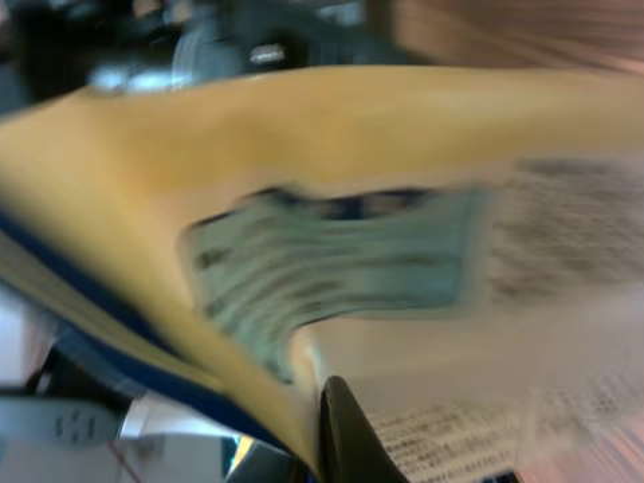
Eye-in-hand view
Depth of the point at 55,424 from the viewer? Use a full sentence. The image puts the point at 55,424 at a depth of 33.1 cm.
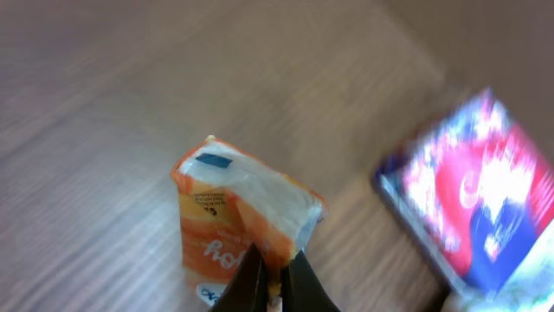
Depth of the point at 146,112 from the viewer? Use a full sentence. The image puts the point at 146,112 at a depth of 22.7 cm.
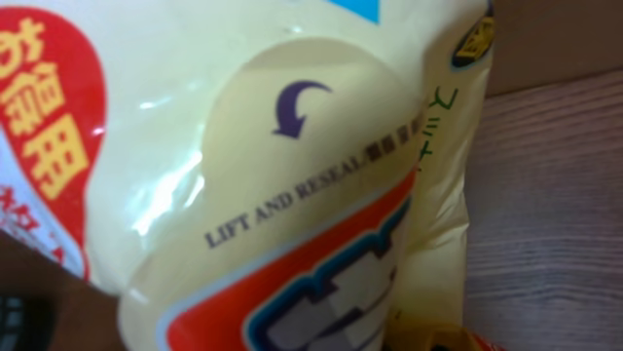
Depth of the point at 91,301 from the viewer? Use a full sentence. The image puts the point at 91,301 at a depth of 43.5 cm.
